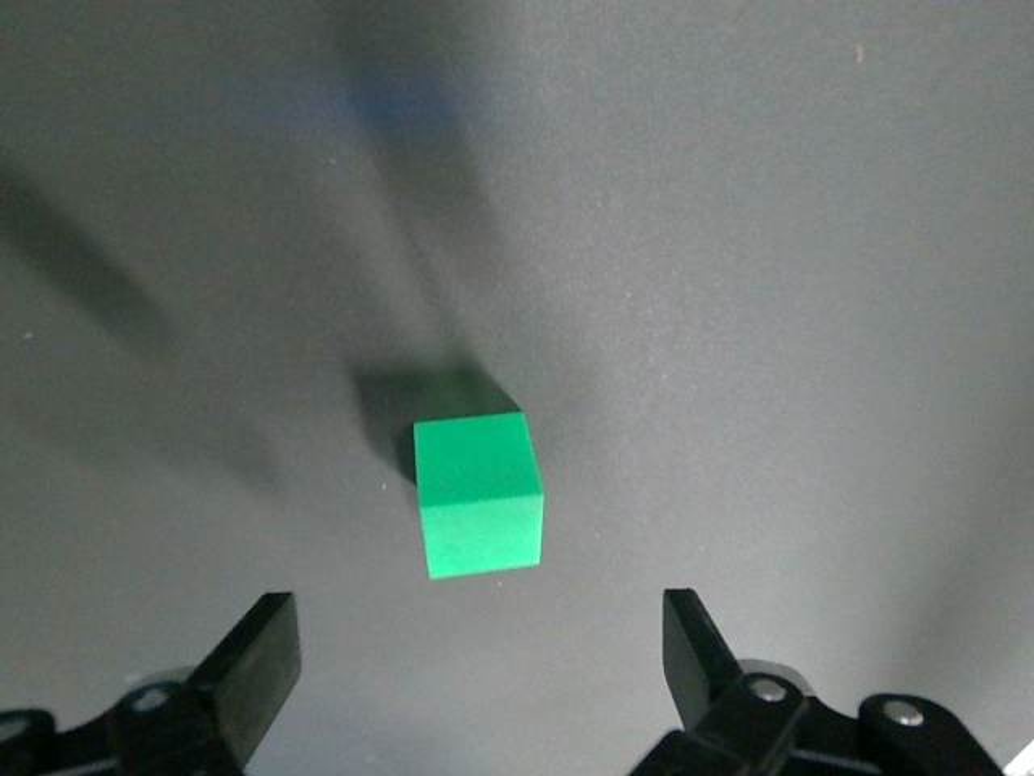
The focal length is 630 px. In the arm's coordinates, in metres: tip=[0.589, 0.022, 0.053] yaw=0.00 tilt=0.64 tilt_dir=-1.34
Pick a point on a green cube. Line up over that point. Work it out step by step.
Green cube: at (479, 484)
Going straight down, the gripper lands at: (470, 545)
Offset right in the picture ≈ 0.005 m
Offset up in the picture ≈ 0.019 m
Picture right, in the arm's axes = (cos(yaw), sin(yaw)) = (cos(0.00), sin(0.00)) = (1.000, 0.000)
Picture up, in the arm's axes = (-sin(yaw), cos(yaw)) = (0.000, 1.000)
Move = offset right × picture right + offset up × picture up = 0.005 × (1.000, 0.000) + 0.019 × (0.000, 1.000) = (0.005, 0.019) m
New position = tip + move = (0.589, 0.022) + (0.005, 0.019) = (0.594, 0.041) m
Distance to move = √(0.005² + 0.019²) = 0.01965 m
Lined up to begin with (within 0.02 m)? 0.01965 < 0.02, so yes
